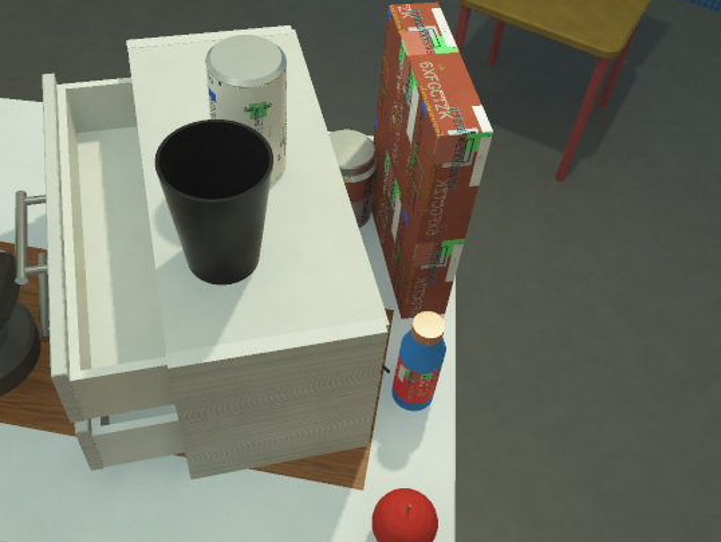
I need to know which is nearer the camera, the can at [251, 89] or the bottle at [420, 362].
The can
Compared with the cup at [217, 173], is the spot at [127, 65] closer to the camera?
No
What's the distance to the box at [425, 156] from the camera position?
75.4 cm
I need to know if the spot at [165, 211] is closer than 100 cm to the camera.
Yes
